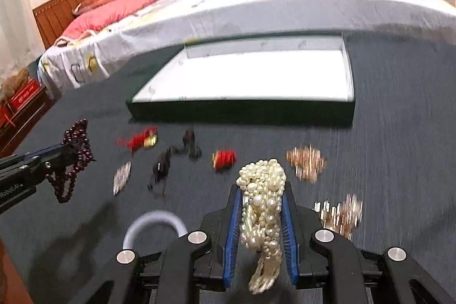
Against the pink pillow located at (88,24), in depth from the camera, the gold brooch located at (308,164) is closer.
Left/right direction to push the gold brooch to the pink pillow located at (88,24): left.
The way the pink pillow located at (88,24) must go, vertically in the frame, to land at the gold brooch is down.
